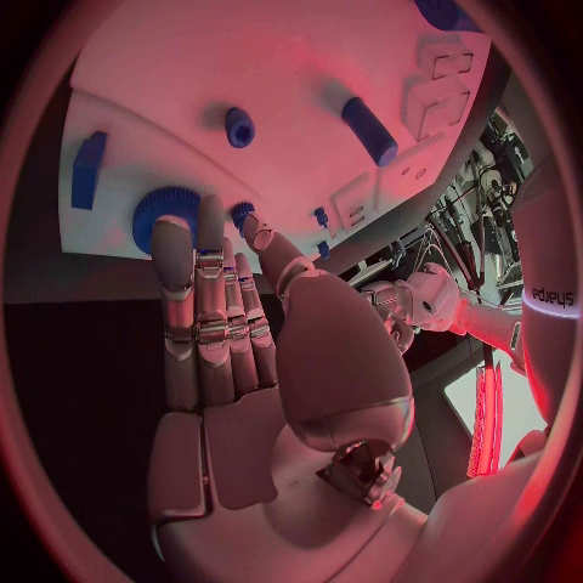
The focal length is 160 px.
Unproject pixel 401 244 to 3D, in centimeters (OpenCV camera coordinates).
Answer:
(93.3, -30.6, 112.3)

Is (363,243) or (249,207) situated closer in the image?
(249,207)

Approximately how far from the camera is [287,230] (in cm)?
20.3

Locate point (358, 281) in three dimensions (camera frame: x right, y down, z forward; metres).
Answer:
(0.691, -0.079, 1.483)

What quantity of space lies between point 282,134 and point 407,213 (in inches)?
16.70

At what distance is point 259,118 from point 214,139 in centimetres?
2.6

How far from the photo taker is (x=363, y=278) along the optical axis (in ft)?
4.965

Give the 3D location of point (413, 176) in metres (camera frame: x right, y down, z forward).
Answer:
(0.193, -0.141, 0.182)

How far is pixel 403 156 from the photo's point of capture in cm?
14.0

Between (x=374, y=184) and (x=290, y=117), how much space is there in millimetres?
152

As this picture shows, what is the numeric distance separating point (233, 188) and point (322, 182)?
0.087 m

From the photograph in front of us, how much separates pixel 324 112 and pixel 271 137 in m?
0.037

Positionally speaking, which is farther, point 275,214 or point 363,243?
point 363,243

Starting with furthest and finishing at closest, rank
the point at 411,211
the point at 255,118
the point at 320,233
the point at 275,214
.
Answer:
the point at 411,211 > the point at 320,233 > the point at 275,214 > the point at 255,118

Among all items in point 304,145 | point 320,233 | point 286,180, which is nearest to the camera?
point 304,145

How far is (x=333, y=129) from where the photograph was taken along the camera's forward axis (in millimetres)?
92

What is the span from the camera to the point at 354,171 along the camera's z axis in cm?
14.9

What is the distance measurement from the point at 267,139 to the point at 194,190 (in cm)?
5.8

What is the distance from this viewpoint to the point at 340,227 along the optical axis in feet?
0.867

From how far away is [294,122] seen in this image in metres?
0.079

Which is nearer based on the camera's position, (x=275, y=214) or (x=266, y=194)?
(x=266, y=194)

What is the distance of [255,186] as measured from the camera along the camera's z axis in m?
0.113

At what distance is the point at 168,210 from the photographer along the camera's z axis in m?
0.090
